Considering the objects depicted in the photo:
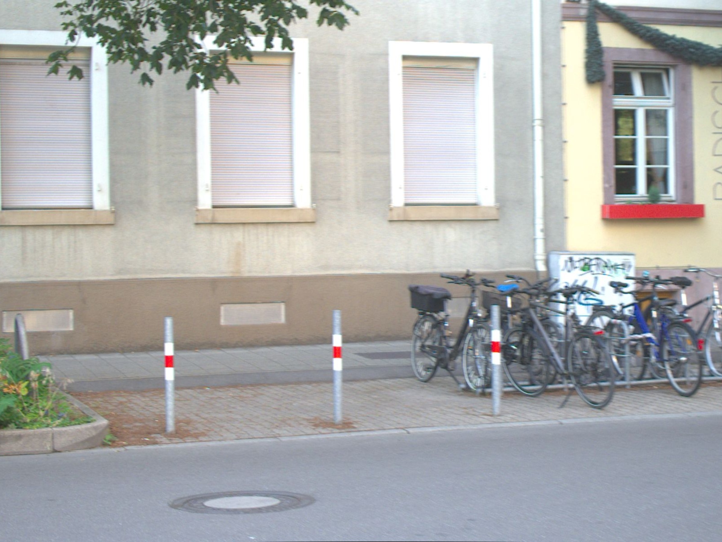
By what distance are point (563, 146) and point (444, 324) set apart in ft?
16.2

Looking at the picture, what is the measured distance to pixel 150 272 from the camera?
18715mm

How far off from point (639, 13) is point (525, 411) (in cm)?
852

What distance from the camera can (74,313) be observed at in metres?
18.4

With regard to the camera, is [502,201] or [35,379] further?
[502,201]

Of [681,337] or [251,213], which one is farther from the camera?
[251,213]

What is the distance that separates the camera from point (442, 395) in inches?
601

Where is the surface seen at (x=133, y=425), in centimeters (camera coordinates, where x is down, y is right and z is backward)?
(129, -192, -1310)

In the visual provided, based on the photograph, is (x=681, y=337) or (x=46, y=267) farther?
(x=46, y=267)

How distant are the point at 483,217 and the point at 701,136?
3.46 metres

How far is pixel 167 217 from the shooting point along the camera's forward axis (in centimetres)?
1875

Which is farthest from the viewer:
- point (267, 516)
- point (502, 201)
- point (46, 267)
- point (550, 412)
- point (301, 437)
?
point (502, 201)

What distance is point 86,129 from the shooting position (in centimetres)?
1860

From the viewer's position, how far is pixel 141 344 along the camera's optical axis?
1863 cm

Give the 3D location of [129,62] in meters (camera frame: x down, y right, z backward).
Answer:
(-2.07, -2.32, -15.51)

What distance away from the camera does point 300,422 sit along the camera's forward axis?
521 inches

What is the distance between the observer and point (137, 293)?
18679 mm

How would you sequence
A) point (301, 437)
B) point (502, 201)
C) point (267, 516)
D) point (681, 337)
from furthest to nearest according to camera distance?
1. point (502, 201)
2. point (681, 337)
3. point (301, 437)
4. point (267, 516)

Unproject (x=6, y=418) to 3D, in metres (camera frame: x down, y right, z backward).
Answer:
(1.11, -2.70, -11.81)

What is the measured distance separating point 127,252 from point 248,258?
1493mm

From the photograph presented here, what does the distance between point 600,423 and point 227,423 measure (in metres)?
3.19

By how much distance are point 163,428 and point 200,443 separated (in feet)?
2.54

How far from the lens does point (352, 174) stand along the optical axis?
1946 cm
